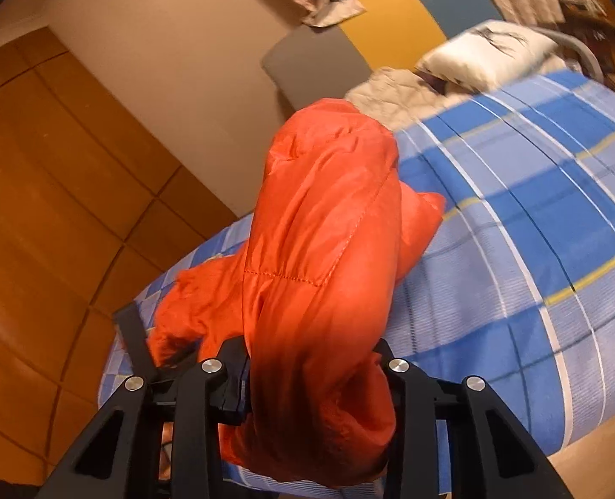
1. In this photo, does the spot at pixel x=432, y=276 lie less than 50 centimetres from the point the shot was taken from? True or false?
true
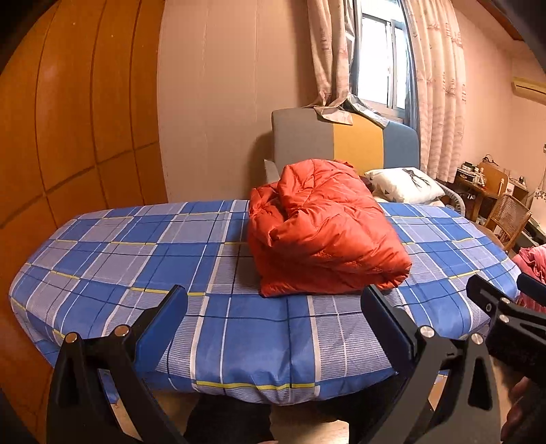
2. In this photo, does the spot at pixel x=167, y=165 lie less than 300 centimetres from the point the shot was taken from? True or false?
true
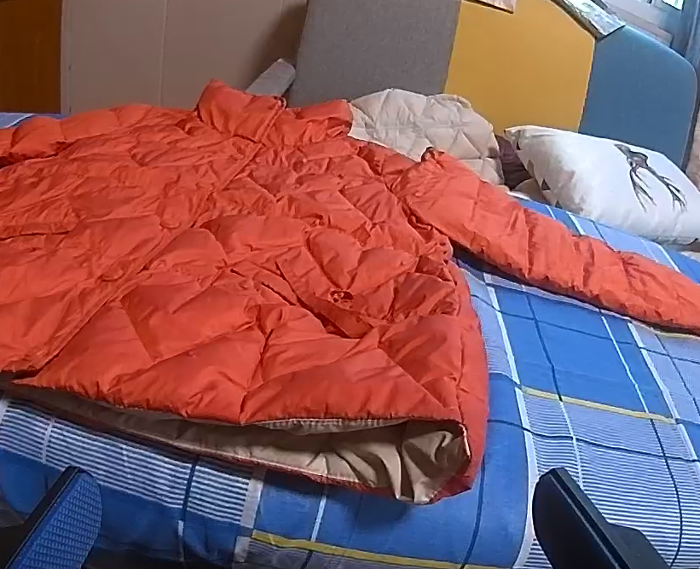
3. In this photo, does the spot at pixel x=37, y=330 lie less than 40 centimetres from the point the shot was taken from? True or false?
true
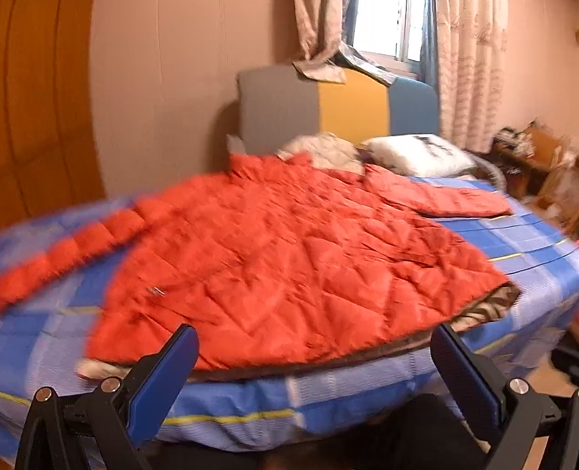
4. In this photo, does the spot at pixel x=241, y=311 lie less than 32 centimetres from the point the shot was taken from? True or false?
true
